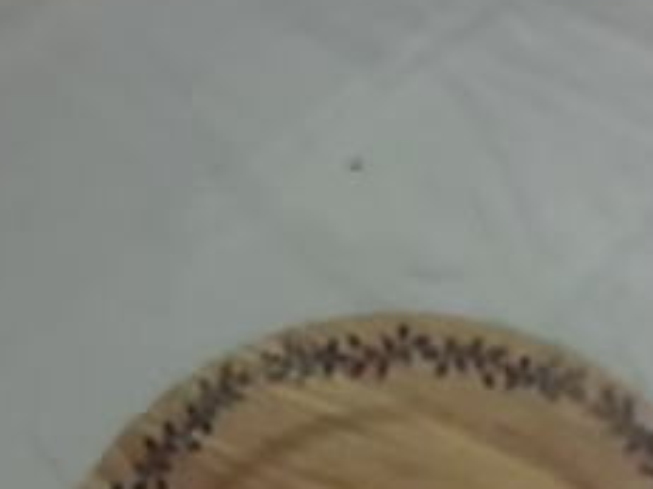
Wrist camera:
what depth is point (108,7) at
70.7 cm
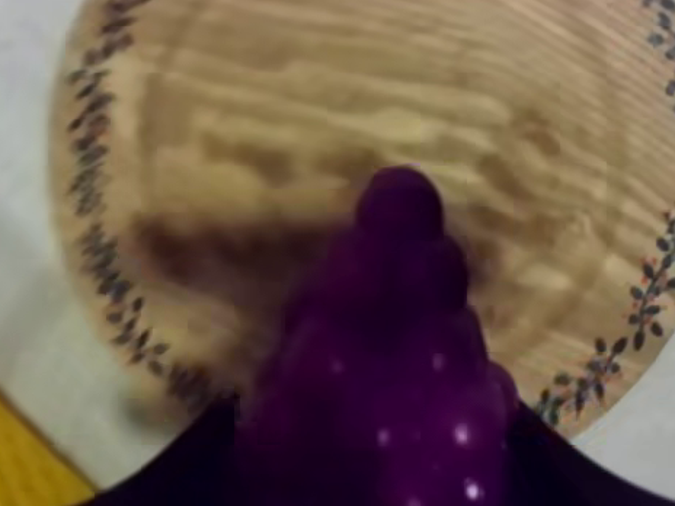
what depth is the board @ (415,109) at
24.1 cm
